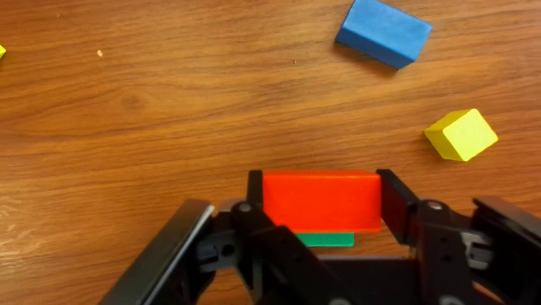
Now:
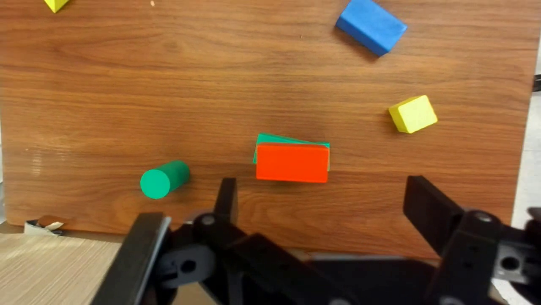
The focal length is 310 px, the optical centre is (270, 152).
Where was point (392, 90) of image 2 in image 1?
[423, 108]
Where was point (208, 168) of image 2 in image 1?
hidden
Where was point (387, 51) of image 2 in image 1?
[412, 60]
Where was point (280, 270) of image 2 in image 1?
on the gripper
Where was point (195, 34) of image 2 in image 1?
[159, 81]
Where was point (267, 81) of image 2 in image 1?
[262, 124]
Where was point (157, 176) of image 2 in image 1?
hidden
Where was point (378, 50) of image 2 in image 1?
[398, 61]
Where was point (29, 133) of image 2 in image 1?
out of view
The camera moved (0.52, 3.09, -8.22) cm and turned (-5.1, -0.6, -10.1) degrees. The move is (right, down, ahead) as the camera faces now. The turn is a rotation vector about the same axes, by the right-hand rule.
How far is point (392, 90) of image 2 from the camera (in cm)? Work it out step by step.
Match in image 1: (423, 108)
Lens distortion: small
Corrected for the turn = (423, 108) rotated by (5.1, 0.6, 10.1) degrees = (437, 108)
Parallax in x = 437 - 392 = 45 px
Pixels from centre = 437 - 270 = 167 px
Depth = (focal length * move right - pixels from centre * move ahead) / parallax = (310 * 0.52 - 167 * (-8.22)) / 45 = (161.2 - (-1372.74)) / 45 = 1533.94 / 45 = 34.1 cm
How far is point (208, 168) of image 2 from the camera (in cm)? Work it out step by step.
Match in image 1: hidden, so can't triangulate
Depth: about 36.3 cm
